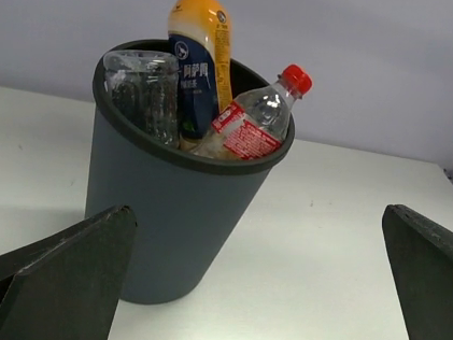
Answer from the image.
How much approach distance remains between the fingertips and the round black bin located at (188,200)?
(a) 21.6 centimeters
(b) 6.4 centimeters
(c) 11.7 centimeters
(c)

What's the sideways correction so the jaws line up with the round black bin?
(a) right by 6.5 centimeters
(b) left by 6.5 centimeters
(b)

